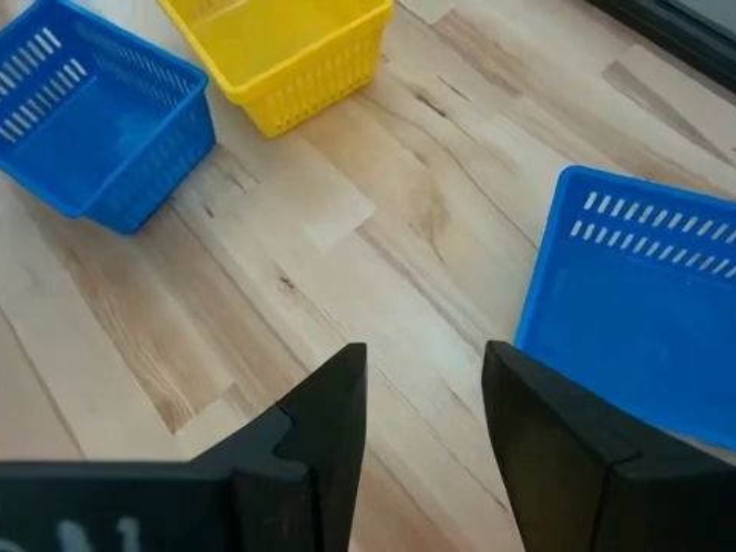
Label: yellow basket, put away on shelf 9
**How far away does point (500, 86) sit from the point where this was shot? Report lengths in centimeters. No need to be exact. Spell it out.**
thirty-four centimetres

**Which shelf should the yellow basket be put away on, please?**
Shelf 9

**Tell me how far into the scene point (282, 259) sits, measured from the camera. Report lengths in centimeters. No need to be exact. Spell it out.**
thirty-one centimetres

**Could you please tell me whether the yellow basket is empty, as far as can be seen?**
Yes, it looks empty.

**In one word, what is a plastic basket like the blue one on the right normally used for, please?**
Storage

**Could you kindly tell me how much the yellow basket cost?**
I'm sorry, but the photo can't show what the basket cost.

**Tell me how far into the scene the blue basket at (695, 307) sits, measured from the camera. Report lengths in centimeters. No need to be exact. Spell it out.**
twenty-seven centimetres

